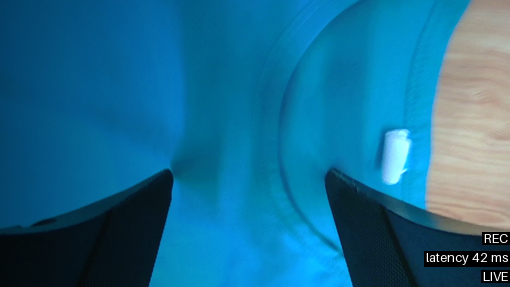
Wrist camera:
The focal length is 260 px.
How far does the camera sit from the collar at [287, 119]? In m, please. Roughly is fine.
0.14 m
